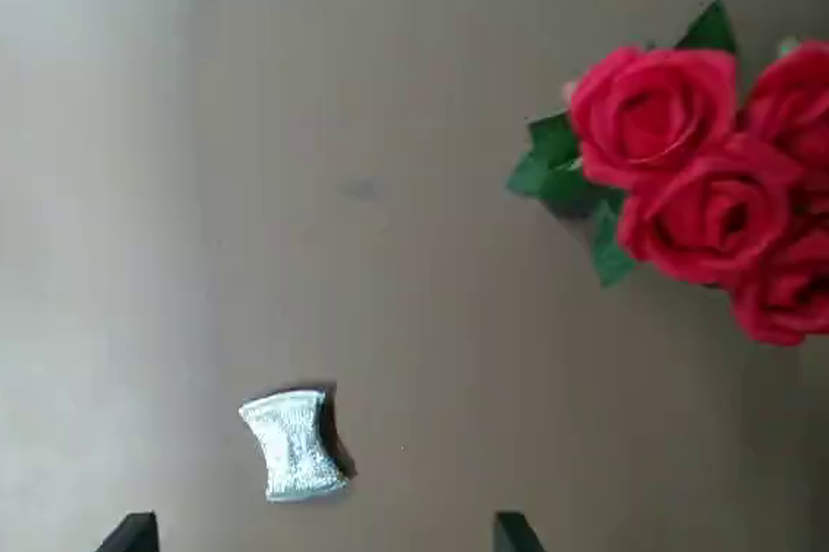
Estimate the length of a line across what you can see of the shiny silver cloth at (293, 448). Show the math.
Actual size ≈ 12.0 cm
Opposite edges: (279, 393), (307, 498)
Size in the image = sqrt((307 - 279)^2 + (498 - 393)^2) = 109 px
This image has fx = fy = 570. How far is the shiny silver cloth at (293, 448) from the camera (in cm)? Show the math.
Depth = focal length * actual size / size in the image = 570 * 12.0 / 109 = 62.8 cm
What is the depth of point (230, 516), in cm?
64.1
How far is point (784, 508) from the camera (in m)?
0.626
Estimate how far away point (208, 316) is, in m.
0.618
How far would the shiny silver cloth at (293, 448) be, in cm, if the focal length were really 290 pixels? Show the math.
Depth = focal length * actual size / size in the image = 290 * 12.0 / 109 = 31.9 cm
